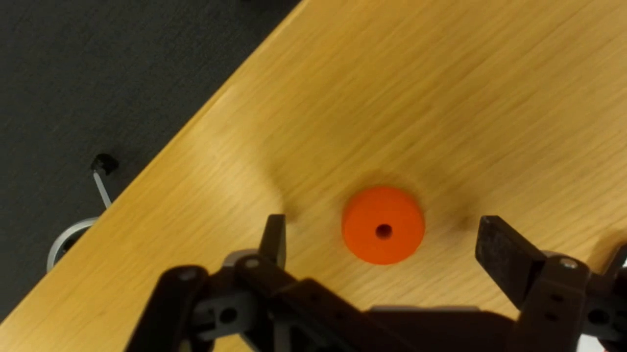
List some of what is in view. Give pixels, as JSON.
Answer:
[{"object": "orange ring", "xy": [383, 212]}]

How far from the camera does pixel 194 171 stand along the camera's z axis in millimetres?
168

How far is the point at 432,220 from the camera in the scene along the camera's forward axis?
169mm

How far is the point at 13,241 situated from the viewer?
1.415m

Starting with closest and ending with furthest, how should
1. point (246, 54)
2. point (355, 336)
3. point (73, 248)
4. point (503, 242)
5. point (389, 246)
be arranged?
point (355, 336) < point (503, 242) < point (389, 246) < point (73, 248) < point (246, 54)

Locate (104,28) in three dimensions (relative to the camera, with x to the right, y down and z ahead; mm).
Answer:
(-664, -473, 1136)

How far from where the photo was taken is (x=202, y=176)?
16.8 cm

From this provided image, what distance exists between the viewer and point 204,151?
0.164 m

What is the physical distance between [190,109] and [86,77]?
1.184ft

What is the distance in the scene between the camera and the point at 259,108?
6.13 inches

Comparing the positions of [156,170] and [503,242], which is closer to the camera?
[503,242]

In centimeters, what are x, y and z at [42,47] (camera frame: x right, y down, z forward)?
(-88.3, -42.4, 116.7)

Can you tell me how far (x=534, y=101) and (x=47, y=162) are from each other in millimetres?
1561

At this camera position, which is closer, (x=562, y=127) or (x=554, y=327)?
(x=554, y=327)

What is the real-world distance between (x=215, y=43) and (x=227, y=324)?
1.147 meters

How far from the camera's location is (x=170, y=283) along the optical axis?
10.3 centimetres

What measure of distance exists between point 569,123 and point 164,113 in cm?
123.7

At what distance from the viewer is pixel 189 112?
3.929 ft
